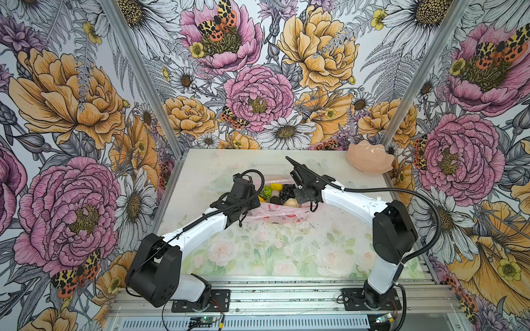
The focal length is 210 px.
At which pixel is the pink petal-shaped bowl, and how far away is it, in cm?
(371, 158), 121.0 cm
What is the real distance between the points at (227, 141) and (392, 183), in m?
0.96
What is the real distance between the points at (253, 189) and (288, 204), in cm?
29.4
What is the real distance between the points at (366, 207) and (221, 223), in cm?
38.9
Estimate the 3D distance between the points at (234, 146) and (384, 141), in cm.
86.5
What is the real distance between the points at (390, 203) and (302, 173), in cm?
28.8
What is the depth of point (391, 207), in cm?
51.7
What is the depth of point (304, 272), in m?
0.82
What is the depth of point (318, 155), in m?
1.24
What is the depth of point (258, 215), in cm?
85.6
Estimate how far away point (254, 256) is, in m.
0.86
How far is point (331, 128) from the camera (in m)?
1.15
